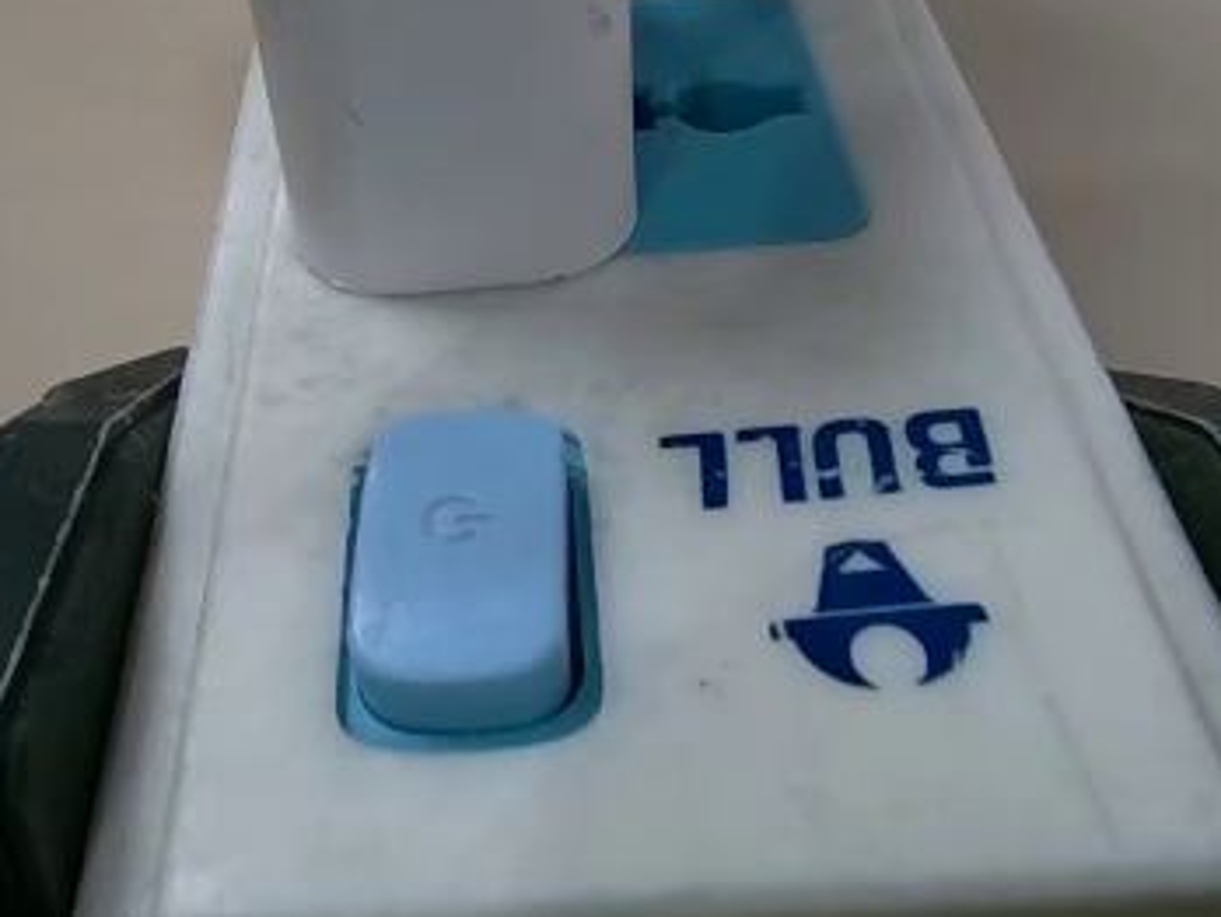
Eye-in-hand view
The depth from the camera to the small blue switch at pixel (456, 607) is 6.6 cm.
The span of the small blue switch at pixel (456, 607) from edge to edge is 1.0 cm.
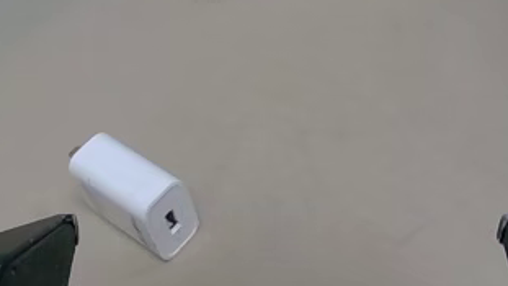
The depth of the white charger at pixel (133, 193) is 24.4 cm.
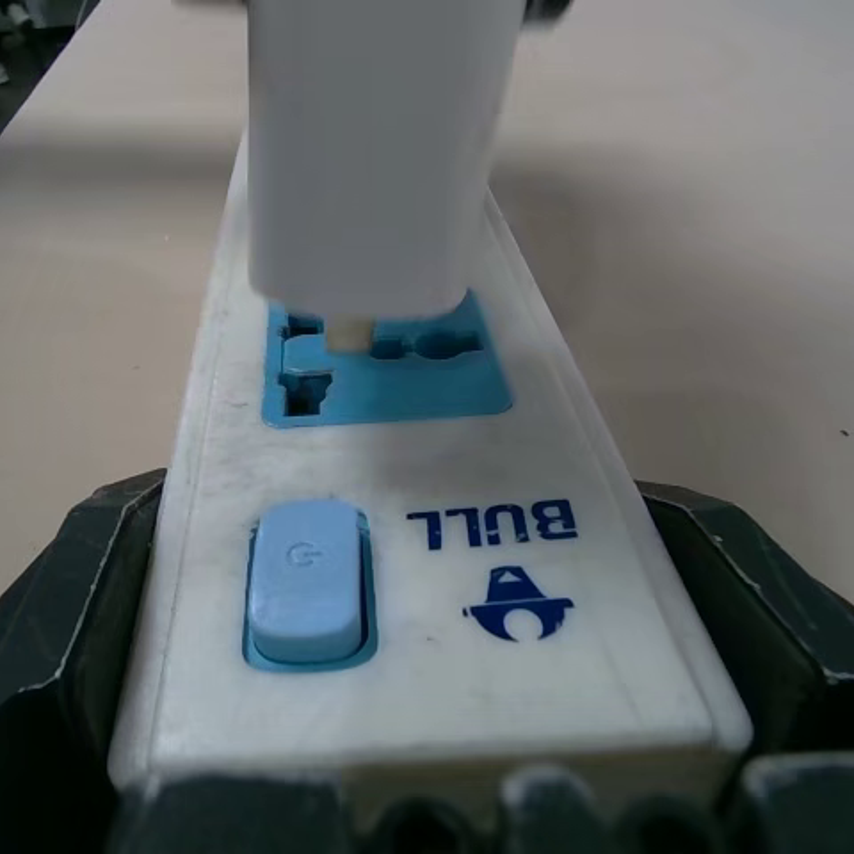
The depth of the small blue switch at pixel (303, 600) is 6.4 cm.
